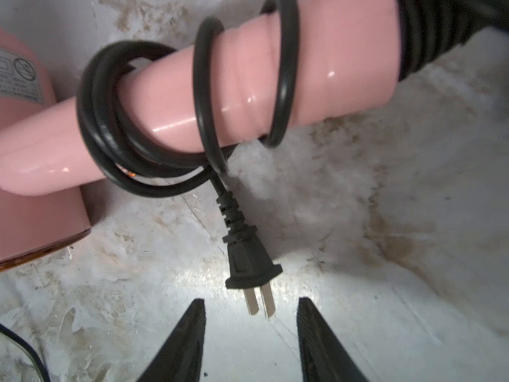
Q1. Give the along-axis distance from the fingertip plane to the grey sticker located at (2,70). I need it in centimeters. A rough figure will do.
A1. 6cm

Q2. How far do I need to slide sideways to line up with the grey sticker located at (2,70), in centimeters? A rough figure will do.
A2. left by 13cm

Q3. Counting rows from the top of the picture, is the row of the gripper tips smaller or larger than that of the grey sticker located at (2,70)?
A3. larger

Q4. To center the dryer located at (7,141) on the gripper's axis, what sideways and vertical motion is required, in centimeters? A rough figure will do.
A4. left by 11cm / up by 6cm

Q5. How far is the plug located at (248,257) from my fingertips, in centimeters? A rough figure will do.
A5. 2cm

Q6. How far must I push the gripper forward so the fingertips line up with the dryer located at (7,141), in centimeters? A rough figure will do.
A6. 3cm

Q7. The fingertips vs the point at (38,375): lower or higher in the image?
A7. higher

